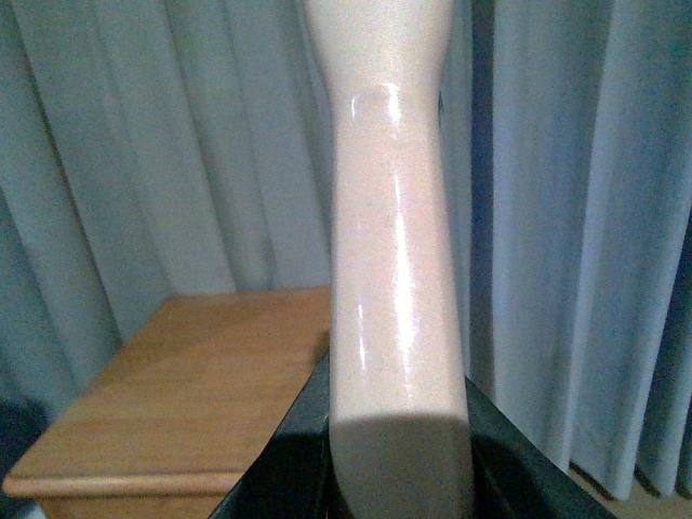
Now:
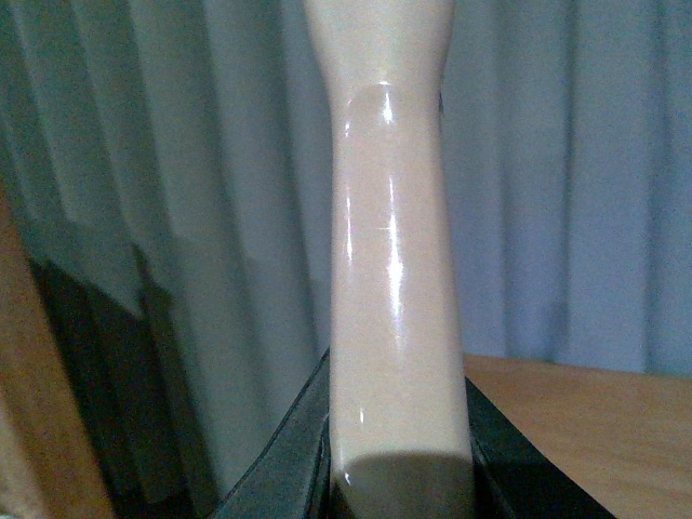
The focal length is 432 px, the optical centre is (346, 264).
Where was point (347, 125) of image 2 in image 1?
moved
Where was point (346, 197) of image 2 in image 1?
moved
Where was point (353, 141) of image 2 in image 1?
moved
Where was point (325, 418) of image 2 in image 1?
on the gripper
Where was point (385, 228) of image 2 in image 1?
moved
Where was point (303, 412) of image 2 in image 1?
on the gripper
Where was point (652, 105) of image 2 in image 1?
out of view
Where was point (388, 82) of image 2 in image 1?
moved
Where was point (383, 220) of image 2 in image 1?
moved
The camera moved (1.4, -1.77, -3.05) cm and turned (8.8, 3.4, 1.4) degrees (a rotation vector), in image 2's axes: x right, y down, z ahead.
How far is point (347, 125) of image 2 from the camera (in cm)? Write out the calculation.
Same point in image 1: it moved, so can't triangulate
Depth by eye ~ 9.1 cm
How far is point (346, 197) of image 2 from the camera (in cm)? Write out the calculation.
Same point in image 1: it moved, so can't triangulate
Depth by eye ~ 8.6 cm
